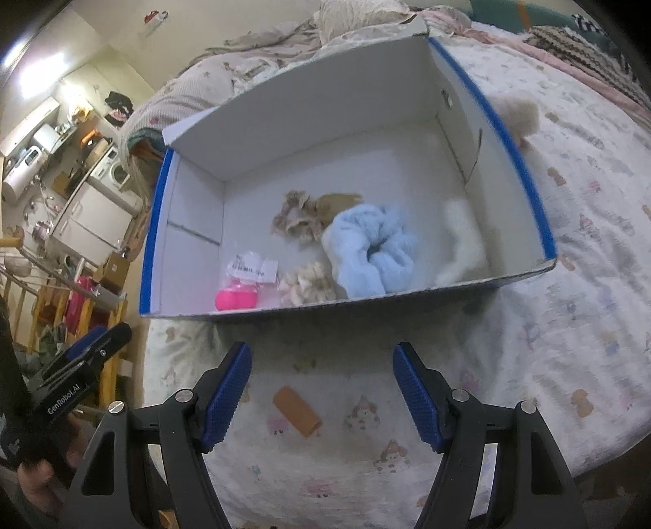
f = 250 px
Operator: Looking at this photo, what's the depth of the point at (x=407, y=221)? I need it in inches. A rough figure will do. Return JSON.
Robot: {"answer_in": 9}
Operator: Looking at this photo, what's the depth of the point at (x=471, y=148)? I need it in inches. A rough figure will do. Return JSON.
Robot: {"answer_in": 7}
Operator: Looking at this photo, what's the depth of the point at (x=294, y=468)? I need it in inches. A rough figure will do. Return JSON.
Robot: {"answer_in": 7}
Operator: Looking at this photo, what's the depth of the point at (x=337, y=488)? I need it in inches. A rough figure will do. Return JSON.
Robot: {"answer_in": 7}
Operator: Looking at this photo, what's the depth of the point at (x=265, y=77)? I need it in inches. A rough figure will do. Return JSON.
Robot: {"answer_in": 30}
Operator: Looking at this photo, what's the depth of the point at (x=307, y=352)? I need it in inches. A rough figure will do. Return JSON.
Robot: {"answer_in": 9}
